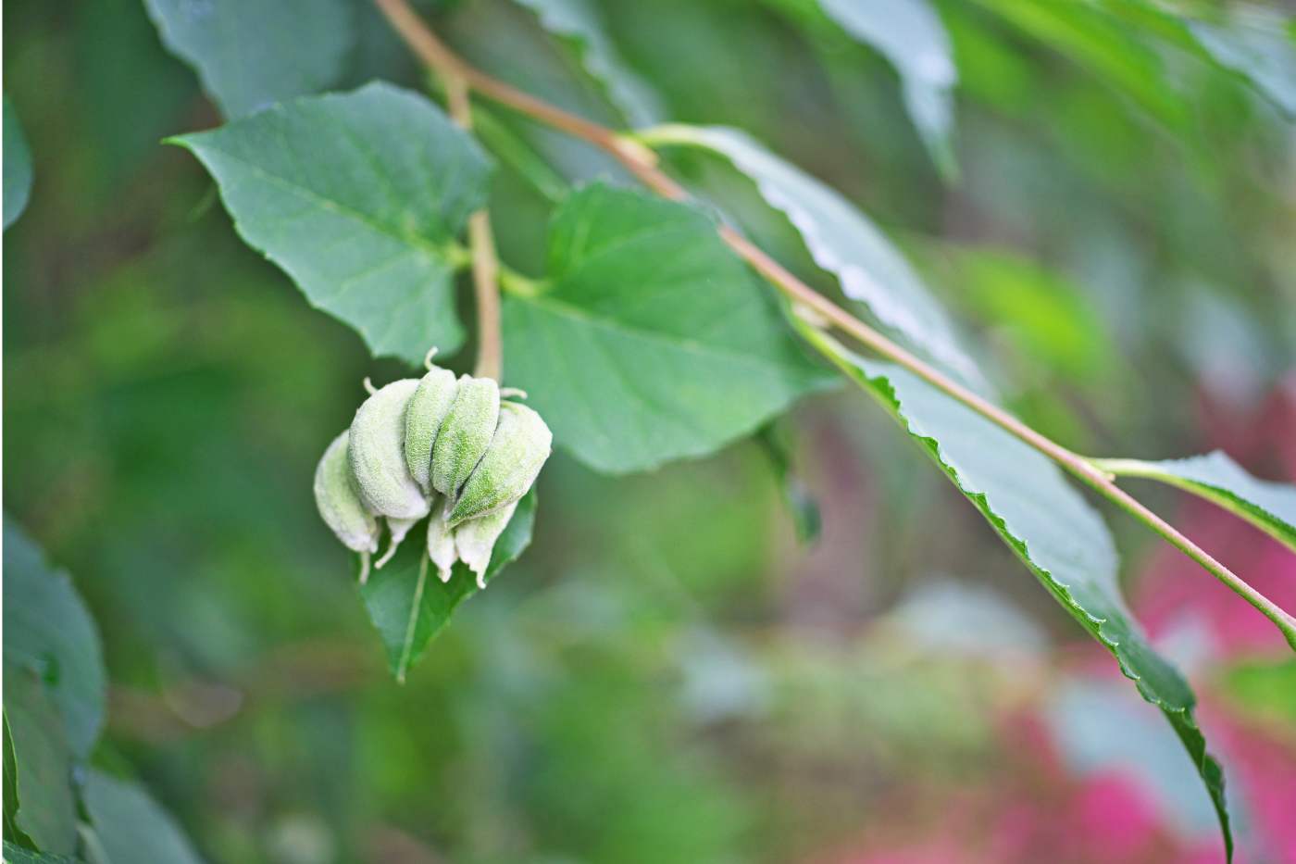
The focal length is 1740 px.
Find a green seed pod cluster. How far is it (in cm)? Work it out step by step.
Position in the image: (431, 469)
Endpoints: (317, 505), (548, 430)
Size in pixels = √((548 - 317)² + (505 - 430)²) = 243 px
Real size ≈ 3.7 cm
Depth = focal length · real size / size in pixels = 1740 · 3.7 / 243 = 26.5 cm
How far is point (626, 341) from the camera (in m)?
0.32
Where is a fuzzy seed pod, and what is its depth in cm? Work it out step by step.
Position in the image: (385, 455)
Endpoints: (380, 389), (391, 515)
Size in pixels = √((391 - 380)² + (515 - 389)²) = 126 px
Real size ≈ 1.9 cm
Depth = focal length · real size / size in pixels = 1740 · 1.9 / 126 = 26.2 cm
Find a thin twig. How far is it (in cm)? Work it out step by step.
Position in the image: (479, 252)
Endpoints: (454, 73), (495, 379)
Size in pixels = √((495 - 454)² + (379 - 73)²) = 309 px
Real size ≈ 5.5 cm
Depth = focal length · real size / size in pixels = 1740 · 5.5 / 309 = 31.0 cm
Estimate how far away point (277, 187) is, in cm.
28.9
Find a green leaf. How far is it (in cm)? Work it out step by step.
Position in the image: (1040, 536)
Endpoints: (814, 333), (1230, 855)
Size in pixels = √((1230 - 814)² + (855 - 333)²) = 667 px
Real size ≈ 11.5 cm
Depth = focal length · real size / size in pixels = 1740 · 11.5 / 667 = 30.0 cm
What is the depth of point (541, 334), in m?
0.31
